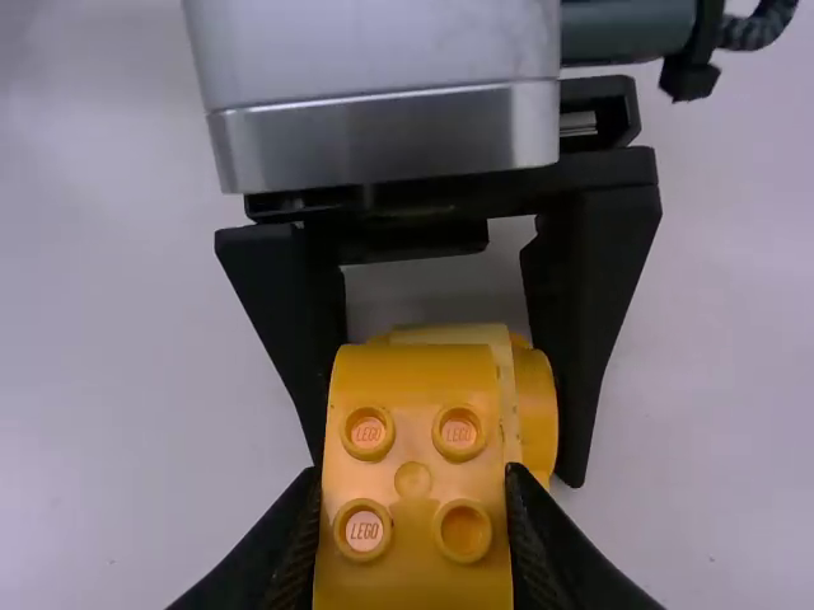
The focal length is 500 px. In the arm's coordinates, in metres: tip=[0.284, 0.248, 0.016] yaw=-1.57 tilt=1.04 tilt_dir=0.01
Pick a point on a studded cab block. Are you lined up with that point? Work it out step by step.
Studded cab block: pixel (413, 481)
Spot straight below the gripper: (412, 493)
Gap right in the image ≈ 0.001 m
Gap up in the image ≈ -0.001 m
Image right, in the arm's axes = (cos(yaw), sin(yaw)) = (cos(-1.57), sin(-1.57)) = (0.001, -1.000)
Image up, in the arm's axes = (-sin(yaw), cos(yaw)) = (1.000, 0.001)
Move = gap right × image right + gap up × image up = 0.001 × (0.001, -1.000) + (-0.001) × (1.000, 0.001) = (-0.001, -0.001) m
Goal = tip + move = (0.284, 0.248) + (-0.001, -0.001) = (0.283, 0.247) m
Distance to move = √((-0.001)² + (-0.001)²) = 0.001 m
Lined up (within 0.02 m)? 0.001 < 0.02, so yes
